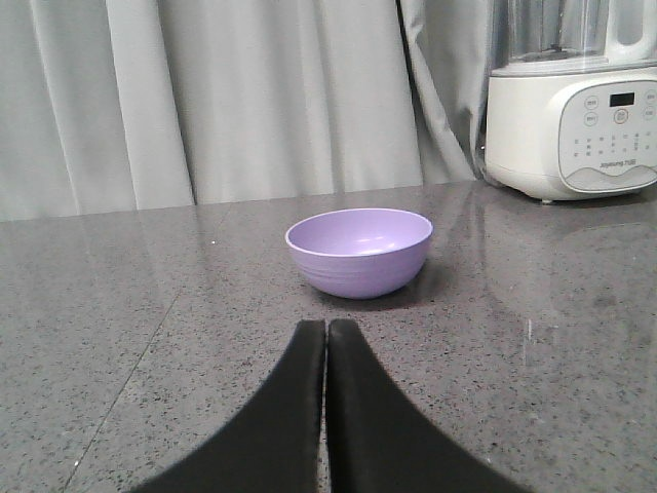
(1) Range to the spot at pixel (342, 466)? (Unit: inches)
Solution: Around 3.1 in
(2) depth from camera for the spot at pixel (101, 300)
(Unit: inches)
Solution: Around 20.3 in
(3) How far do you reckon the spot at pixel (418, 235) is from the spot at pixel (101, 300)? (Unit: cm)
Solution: Around 32.0 cm
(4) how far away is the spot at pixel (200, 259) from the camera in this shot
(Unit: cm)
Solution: Around 60.9 cm
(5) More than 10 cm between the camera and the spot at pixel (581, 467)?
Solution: Yep
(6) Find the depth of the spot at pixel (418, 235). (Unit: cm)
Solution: Around 48.5 cm
